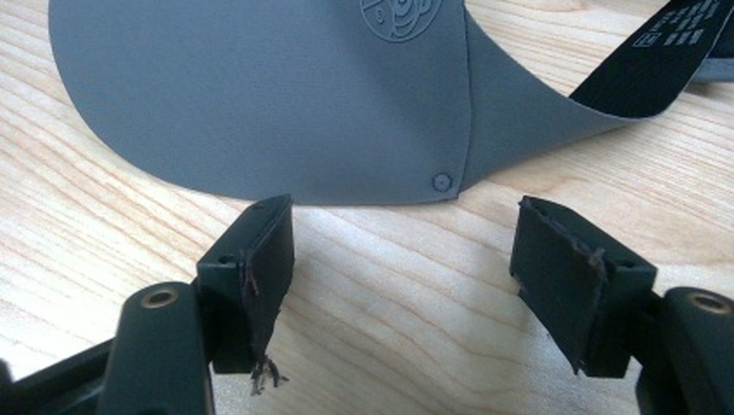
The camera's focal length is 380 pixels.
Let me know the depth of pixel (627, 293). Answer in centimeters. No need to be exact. Maybe 6 cm.
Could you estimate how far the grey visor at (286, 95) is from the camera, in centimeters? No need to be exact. The grey visor at (286, 95) sits about 11 cm away.
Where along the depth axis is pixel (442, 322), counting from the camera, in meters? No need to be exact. Approximately 0.10 m.
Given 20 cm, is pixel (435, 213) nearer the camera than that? yes
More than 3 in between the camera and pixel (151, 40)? yes
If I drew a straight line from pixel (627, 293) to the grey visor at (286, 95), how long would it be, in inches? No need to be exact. About 4 in apart.
